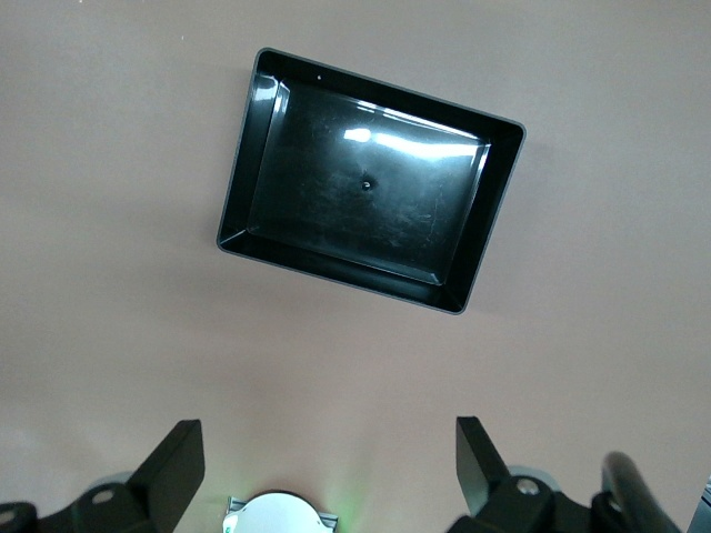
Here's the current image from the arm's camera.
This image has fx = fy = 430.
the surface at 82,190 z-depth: 61 cm
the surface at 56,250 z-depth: 64 cm
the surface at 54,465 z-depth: 72 cm
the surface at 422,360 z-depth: 66 cm
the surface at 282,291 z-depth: 64 cm
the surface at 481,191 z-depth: 60 cm
